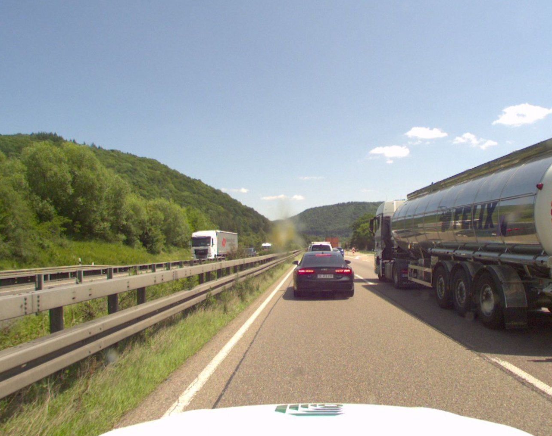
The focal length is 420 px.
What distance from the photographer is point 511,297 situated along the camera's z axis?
256 inches

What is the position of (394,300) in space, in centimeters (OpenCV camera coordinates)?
(339, 232, 1148)

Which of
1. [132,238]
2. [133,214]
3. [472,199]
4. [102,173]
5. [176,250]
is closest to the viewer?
[472,199]

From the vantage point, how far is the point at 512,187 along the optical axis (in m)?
6.98

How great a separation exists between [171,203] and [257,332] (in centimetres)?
6963

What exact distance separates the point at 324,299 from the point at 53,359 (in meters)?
9.03

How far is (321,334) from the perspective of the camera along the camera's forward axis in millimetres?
7164

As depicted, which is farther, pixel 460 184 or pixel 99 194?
pixel 99 194

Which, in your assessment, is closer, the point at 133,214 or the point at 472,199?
the point at 472,199

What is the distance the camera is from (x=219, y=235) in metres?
51.8

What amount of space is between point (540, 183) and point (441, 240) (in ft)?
15.3

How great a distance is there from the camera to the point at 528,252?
22.2ft

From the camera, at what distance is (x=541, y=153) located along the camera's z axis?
7136 millimetres

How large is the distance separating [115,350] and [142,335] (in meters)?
0.39

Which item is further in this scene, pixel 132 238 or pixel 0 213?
pixel 132 238

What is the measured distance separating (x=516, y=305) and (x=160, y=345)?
18.1ft

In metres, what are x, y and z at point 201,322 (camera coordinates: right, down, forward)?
(-1.35, 1.92, 7.71)

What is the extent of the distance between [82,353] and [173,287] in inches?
234

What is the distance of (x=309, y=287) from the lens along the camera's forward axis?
11.7 meters

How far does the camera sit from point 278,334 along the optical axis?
284 inches

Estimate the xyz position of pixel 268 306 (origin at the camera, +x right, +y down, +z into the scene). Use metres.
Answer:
(-0.16, 2.34, 10.94)

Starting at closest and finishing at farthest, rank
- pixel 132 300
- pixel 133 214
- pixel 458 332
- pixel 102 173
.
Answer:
pixel 458 332, pixel 132 300, pixel 102 173, pixel 133 214

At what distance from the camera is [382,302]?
11.3 m
